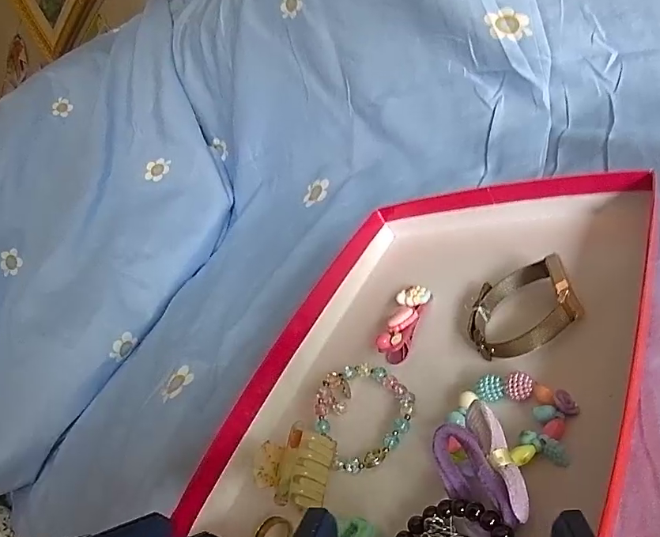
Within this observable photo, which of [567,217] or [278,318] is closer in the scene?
[567,217]

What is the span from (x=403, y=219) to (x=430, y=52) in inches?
10.67

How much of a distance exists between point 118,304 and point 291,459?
1.864ft

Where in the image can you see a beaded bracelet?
(367, 420)

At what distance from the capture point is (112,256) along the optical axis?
0.732m

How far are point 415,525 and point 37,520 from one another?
1.790 feet

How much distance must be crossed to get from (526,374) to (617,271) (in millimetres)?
84

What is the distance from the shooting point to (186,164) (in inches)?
32.66

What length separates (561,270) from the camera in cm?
21.7

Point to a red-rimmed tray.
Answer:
[632,356]

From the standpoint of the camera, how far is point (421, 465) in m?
0.196

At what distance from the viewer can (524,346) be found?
0.211 meters

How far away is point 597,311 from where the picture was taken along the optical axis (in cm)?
21.0

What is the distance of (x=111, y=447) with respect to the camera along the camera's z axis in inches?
18.28

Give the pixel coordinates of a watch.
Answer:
(527,315)

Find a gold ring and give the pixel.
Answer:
(275, 534)

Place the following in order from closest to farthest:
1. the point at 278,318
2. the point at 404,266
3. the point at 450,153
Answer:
the point at 404,266 → the point at 278,318 → the point at 450,153

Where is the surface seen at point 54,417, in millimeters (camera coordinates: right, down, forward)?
(-399, 174, 586)

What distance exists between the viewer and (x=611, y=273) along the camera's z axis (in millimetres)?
225

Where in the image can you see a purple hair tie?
(482, 459)

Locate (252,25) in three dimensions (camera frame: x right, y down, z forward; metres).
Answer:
(-0.139, -0.388, 0.701)

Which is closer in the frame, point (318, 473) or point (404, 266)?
point (318, 473)
